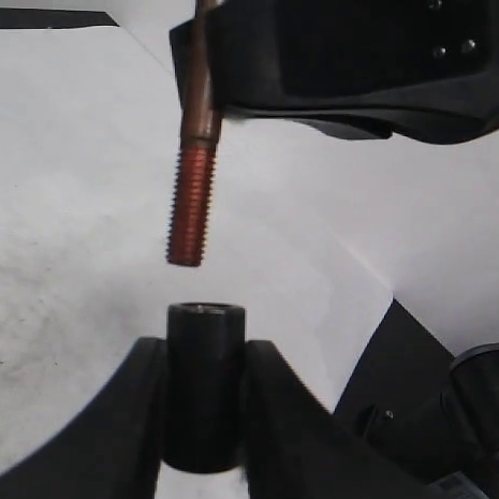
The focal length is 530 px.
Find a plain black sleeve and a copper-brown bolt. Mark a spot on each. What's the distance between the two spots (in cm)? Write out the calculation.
Plain black sleeve: pixel (204, 376), depth ≈ 10.8 cm
Copper-brown bolt: pixel (204, 97), depth ≈ 11.9 cm
Difference in the image plane ≈ 6.0 cm
Depth difference = 11.9 - 10.8 = 1.1 cm
Total distance = √(difference in the image plane² + depth difference²) = √(6.0² + 1.1²) = 6.1 cm
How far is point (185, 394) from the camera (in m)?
0.11
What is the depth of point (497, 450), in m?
0.39
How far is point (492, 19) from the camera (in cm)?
12.8
